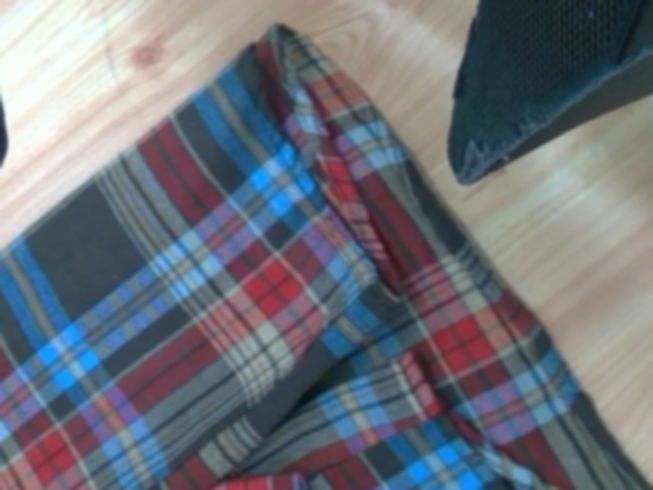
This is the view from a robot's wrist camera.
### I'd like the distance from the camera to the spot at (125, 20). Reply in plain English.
Estimated at 33.8 centimeters.

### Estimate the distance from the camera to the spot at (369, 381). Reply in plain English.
About 29.3 centimeters.

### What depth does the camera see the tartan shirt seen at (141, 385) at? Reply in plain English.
The tartan shirt seen at (141, 385) sits about 30.7 centimeters away.

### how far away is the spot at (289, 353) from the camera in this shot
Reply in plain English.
Roughly 30.4 centimeters.

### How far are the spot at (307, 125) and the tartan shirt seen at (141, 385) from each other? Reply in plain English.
Looks like 12.5 centimeters.

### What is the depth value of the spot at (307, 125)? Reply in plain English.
Maybe 30.7 centimeters.

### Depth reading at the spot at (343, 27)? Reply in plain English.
That's 32.2 centimeters.

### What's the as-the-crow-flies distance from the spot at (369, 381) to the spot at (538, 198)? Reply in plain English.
I'd say 9.5 centimeters.

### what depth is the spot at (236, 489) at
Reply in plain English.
Roughly 29.2 centimeters from the viewpoint.

